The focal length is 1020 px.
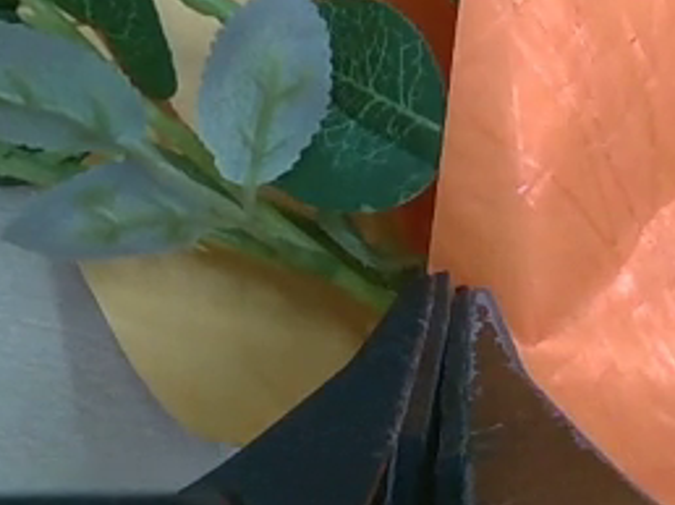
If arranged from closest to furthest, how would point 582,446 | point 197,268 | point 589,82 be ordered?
point 582,446 < point 589,82 < point 197,268

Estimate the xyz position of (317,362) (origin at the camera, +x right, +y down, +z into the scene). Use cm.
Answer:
(-0.3, 1.9, 18.3)

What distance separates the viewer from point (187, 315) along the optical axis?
185 mm

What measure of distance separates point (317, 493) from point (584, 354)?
80 millimetres

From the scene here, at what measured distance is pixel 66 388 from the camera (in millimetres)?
196

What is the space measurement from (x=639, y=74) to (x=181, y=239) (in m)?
0.072

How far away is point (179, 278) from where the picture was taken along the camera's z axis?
0.603ft

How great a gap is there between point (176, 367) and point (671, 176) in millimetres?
91

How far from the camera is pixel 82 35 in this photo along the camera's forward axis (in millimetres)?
139

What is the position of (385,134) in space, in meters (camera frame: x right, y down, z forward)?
(0.008, -0.018, 0.156)

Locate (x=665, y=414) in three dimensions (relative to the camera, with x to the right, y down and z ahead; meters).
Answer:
(0.049, 0.025, 0.152)

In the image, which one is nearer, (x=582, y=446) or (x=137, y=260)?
(x=582, y=446)

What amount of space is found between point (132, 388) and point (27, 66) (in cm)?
7.9

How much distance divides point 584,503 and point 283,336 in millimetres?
112

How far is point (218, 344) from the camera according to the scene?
0.185 m

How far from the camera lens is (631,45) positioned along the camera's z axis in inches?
5.61

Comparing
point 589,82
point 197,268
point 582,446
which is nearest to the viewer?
point 582,446

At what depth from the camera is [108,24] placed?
14.2cm

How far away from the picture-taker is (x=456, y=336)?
12.2 cm

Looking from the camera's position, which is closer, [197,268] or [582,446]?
[582,446]

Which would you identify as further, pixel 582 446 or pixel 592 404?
pixel 592 404

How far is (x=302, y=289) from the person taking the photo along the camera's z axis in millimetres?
180

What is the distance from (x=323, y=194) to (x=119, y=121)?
32mm
